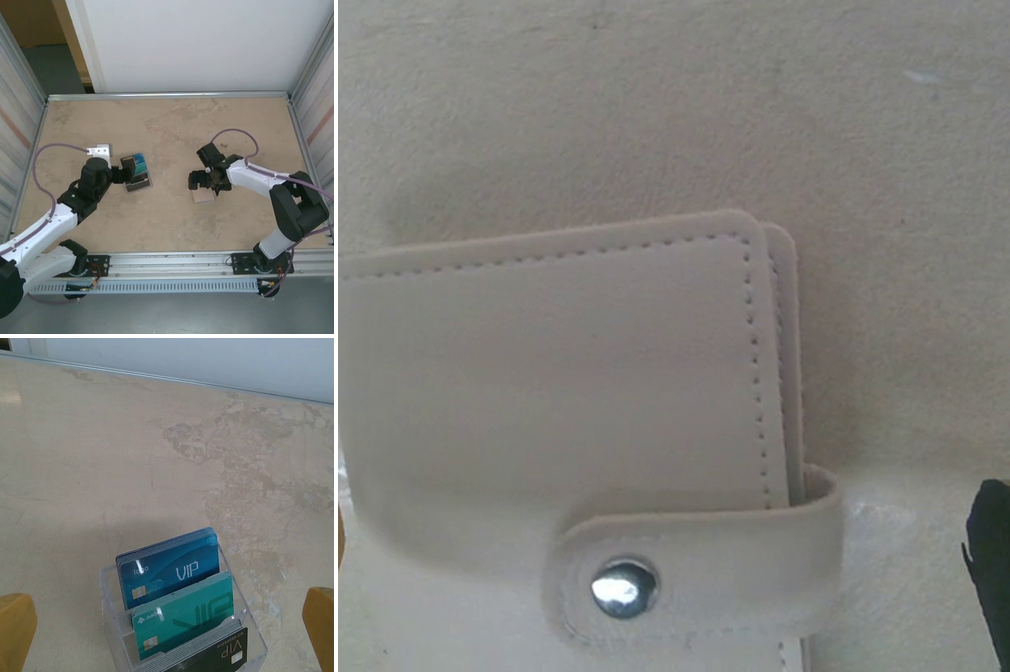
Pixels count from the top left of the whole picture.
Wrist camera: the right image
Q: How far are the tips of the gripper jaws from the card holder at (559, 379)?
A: Measured at the fingertips, my distance to the card holder at (559, 379) is 0.9 in.
